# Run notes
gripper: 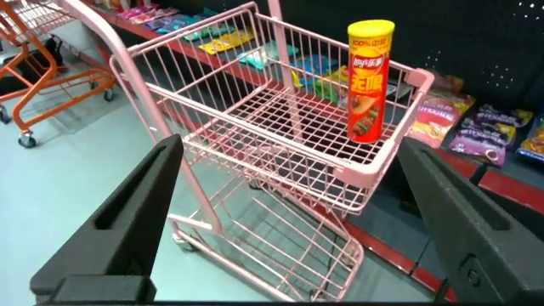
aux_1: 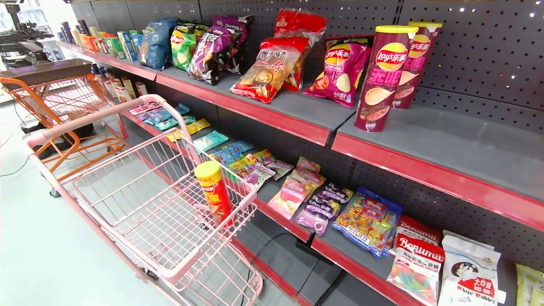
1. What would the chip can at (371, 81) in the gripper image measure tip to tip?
approximately 209 millimeters
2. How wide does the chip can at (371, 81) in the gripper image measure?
approximately 61 millimeters
